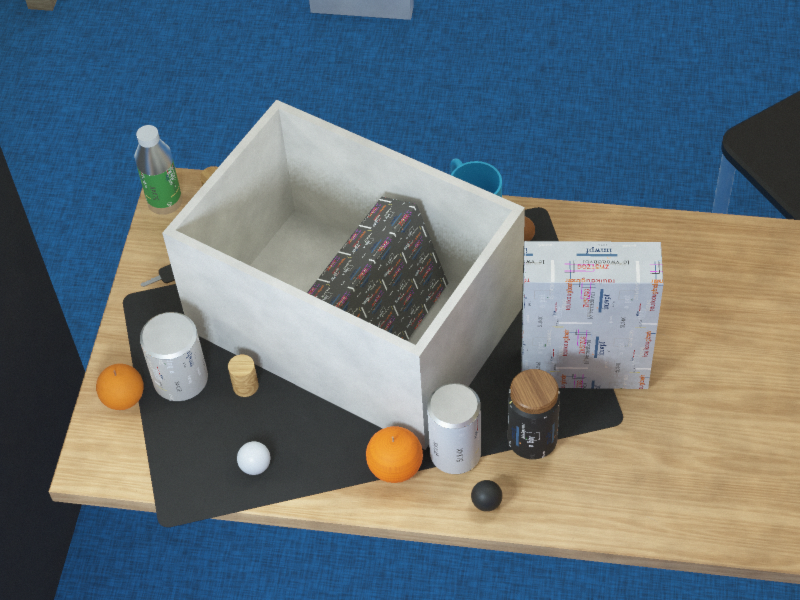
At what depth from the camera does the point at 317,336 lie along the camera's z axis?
2.023 metres

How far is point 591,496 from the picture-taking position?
2.046 meters

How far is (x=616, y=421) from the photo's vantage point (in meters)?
2.107

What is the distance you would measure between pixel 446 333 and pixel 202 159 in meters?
1.616

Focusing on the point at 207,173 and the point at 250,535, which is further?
the point at 250,535

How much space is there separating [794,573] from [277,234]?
85.5 centimetres

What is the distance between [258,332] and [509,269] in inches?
13.29

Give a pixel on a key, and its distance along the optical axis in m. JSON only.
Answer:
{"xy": [162, 276], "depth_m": 2.278}

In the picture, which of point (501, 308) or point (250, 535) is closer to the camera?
point (501, 308)

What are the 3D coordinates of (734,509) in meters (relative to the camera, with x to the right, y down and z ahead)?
(0.420, 0.263, 2.026)

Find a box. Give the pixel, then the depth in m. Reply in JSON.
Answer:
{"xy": [591, 311], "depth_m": 1.994}

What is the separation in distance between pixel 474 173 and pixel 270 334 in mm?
396

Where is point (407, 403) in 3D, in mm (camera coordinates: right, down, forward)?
(9, 130, 2025)

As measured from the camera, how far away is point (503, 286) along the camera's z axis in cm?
210.1

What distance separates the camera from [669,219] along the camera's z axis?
2.298m

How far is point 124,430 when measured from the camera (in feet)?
7.006

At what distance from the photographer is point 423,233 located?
2.148m

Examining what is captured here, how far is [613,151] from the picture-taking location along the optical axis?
135.28 inches

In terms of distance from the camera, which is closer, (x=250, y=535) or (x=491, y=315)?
(x=491, y=315)
